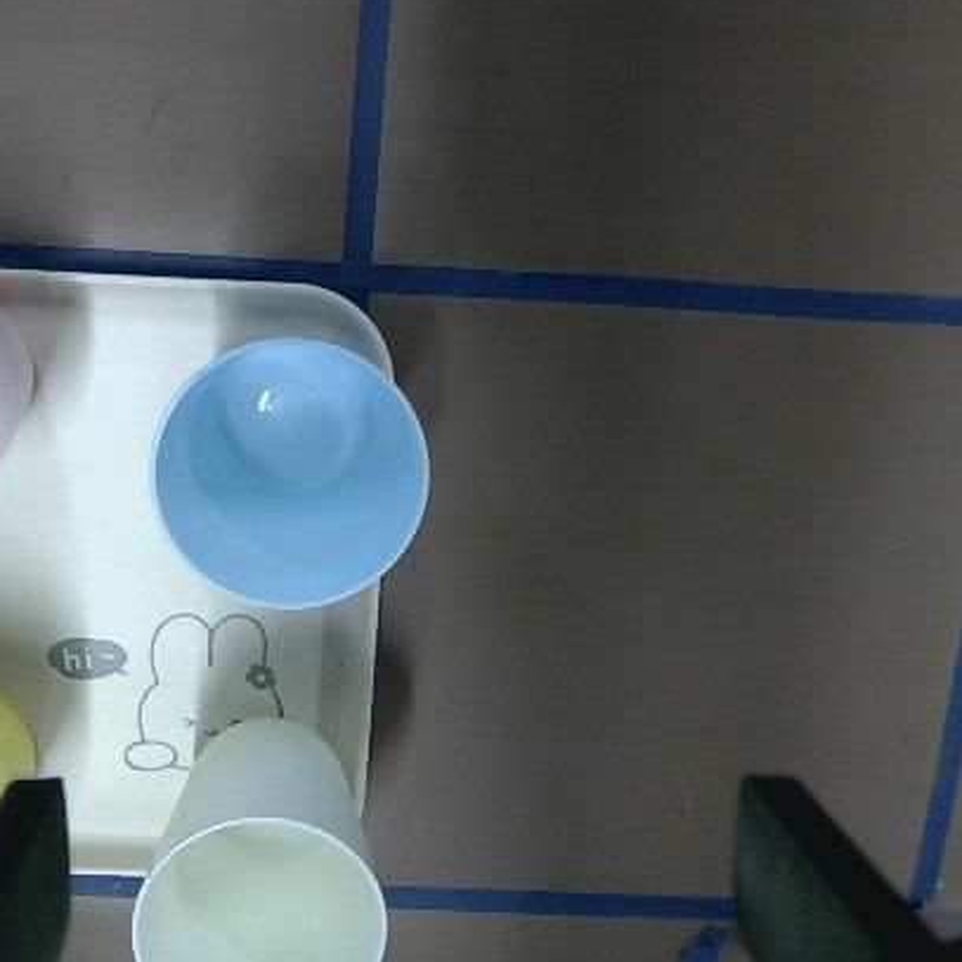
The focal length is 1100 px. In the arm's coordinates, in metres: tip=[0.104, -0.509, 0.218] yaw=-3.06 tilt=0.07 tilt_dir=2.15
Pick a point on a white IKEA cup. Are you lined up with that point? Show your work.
White IKEA cup: pixel (261, 880)
Spot straight below the gripper: (347, 465)
Error right in the image ≈ -0.035 m
Error up in the image ≈ -0.155 m
Image right, in the arm's axes = (cos(yaw), sin(yaw)) = (cos(-3.06), sin(-3.06)) = (-0.997, -0.082)
Image up, in the arm's axes = (-sin(yaw), cos(yaw)) = (0.082, -0.997)
Move = error right * image right + error up * image up = -0.035 * (-0.997, -0.082) + (-0.155) * (0.082, -0.997) = (0.022, 0.157) m
Goal = tip + move = (0.104, -0.509) + (0.022, 0.157) = (0.126, -0.352) m
Distance to move = sqrt(0.022^2 + 0.157^2) = 0.159 m
Lined up (within 0.02 m)? 0.159 >= 0.02, so no
